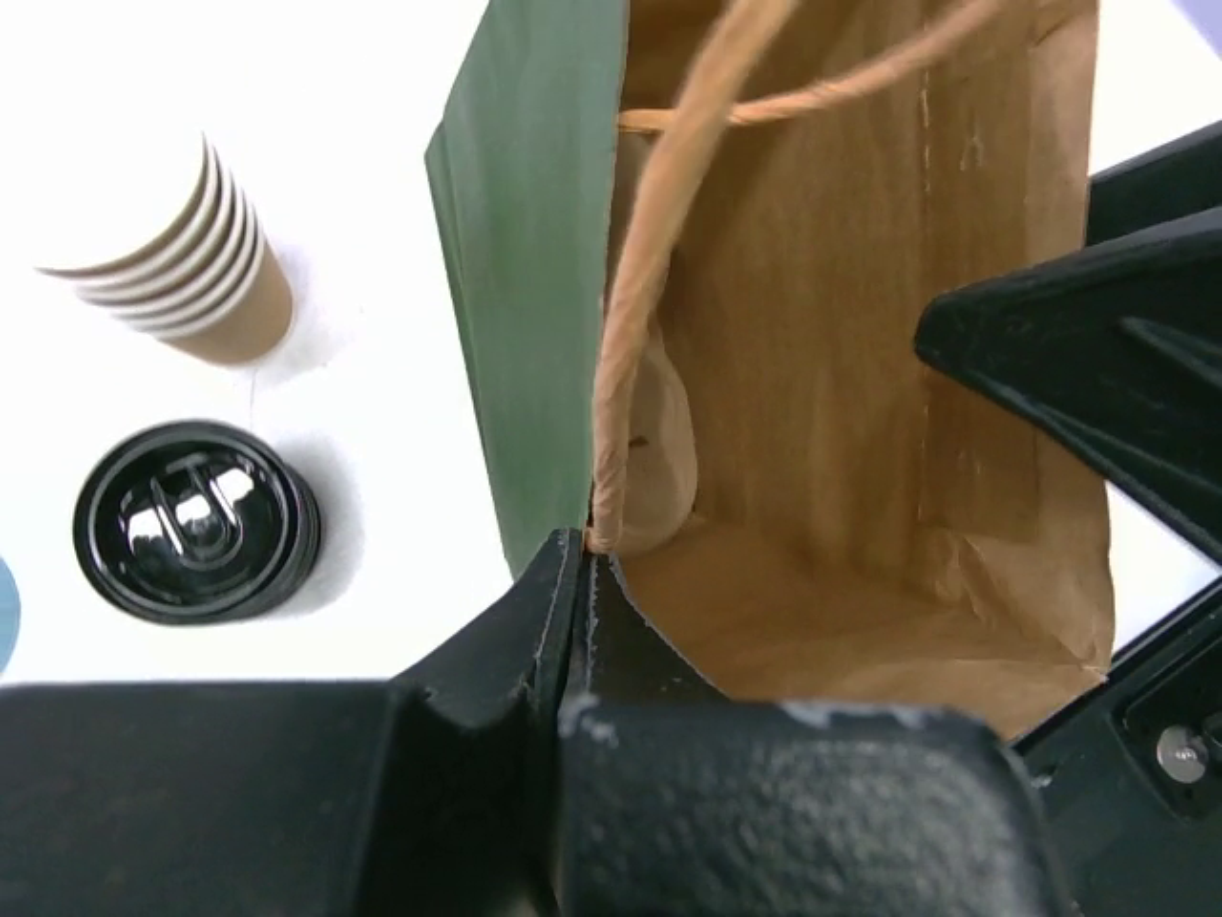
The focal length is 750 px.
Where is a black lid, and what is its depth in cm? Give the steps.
Pixel: (197, 530)
Opposite edges: (196, 423), (196, 621)
Apparent size = 621 − 423 = 198 px
True size ≈ 8.6 cm
Depth = focal length × true size ÷ apparent size = 750 × 8.6 ÷ 198 = 32.6 cm
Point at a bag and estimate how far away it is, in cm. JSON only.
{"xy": [829, 520], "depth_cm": 25.1}
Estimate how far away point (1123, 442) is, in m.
0.12
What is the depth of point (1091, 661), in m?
0.17
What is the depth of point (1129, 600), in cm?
43.7
